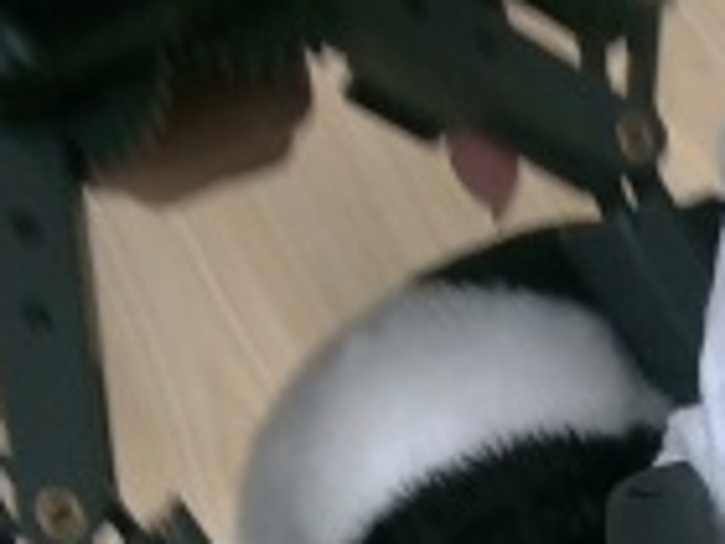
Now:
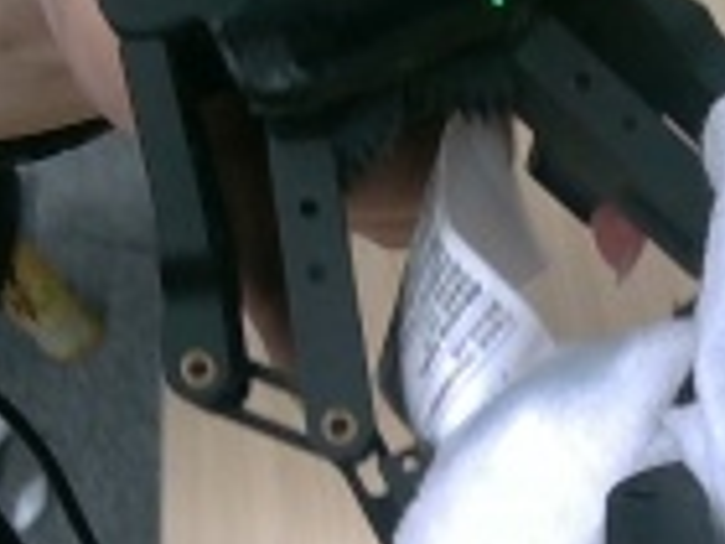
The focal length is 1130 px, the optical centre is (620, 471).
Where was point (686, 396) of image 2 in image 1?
moved
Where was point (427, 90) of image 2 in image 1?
moved
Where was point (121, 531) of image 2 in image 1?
out of view
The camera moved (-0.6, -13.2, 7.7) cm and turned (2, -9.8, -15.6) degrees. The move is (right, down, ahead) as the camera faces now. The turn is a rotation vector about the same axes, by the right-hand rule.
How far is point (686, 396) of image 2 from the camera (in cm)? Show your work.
Match in image 1: it moved, so can't triangulate
Estimated depth ≈ 12.1 cm
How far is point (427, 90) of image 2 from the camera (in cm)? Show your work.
Match in image 1: it moved, so can't triangulate
Estimated depth ≈ 18.4 cm
